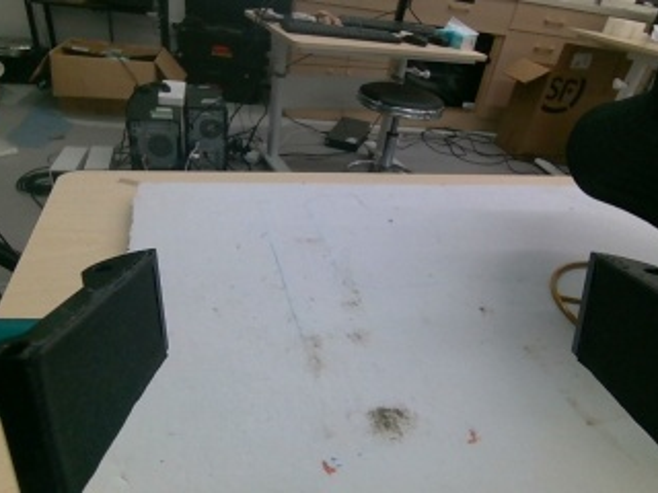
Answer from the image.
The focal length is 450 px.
Say the depth of point (x=54, y=229).
1: 0.4 m
2: 3.3 m
3: 0.9 m
4: 1.7 m
Answer:
1: 0.4 m
What's the distance to point (x=280, y=87) from the camera position?
1: 1.9 m
2: 5.8 m
3: 3.3 m
4: 1.1 m
Answer:
1: 1.9 m
between point (x=496, y=103) and point (x=463, y=284) which is further from camera
1: point (x=463, y=284)
2: point (x=496, y=103)
Answer:
2: point (x=496, y=103)
camera to point (x=521, y=138) distance pls
1: 1.6 m
2: 2.8 m
Answer:
2: 2.8 m
Camera-to-point (x=272, y=442) range?
1: 0.3 m
2: 0.6 m
3: 0.1 m
Answer:
1: 0.3 m
Under 1 m from the camera, point (x=502, y=81)?
1: Yes
2: No
Answer:
2: No
How much distance lies between point (x=496, y=103) and point (x=272, y=442), point to point?
1: 3.2 m
2: 1.7 m
Answer:
1: 3.2 m
Distance of point (x=463, y=284) relative to point (x=521, y=138)?
1: 0.9 m
2: 2.7 m
3: 0.5 m
4: 1.6 m
Answer:
2: 2.7 m
